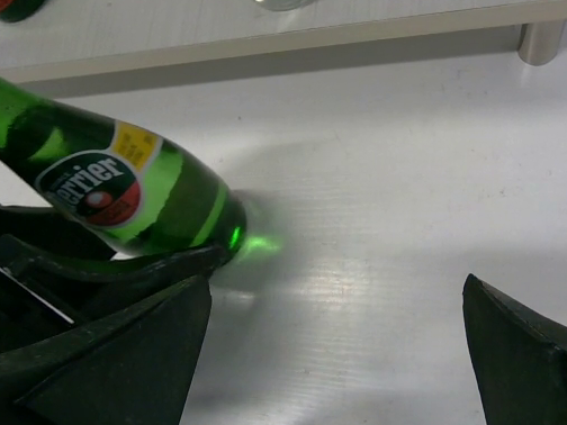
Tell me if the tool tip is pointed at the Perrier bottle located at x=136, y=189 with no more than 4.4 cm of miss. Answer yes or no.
no

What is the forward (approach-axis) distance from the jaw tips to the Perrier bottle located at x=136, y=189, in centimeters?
Around 6.4 cm forward.

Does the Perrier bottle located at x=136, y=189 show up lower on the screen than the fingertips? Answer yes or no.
No.

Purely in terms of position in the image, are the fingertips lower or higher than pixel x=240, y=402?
In the image, the fingertips appear higher than pixel x=240, y=402.

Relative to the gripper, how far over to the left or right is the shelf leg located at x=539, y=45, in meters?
Roughly 0.121 m right for the shelf leg located at x=539, y=45.

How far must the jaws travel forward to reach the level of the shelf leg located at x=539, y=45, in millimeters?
Around 185 mm to go.

